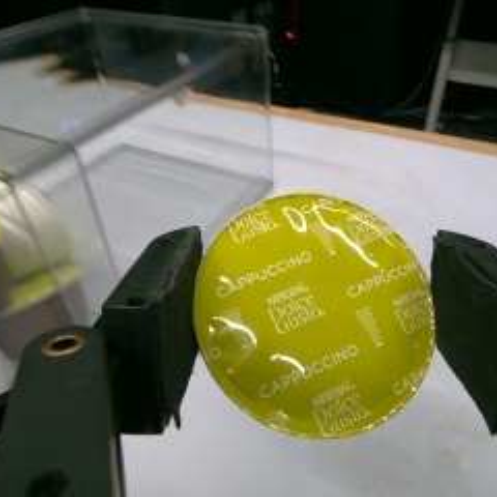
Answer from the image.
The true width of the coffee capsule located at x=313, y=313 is 4.7 cm.
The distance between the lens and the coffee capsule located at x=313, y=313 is 8.5 cm.
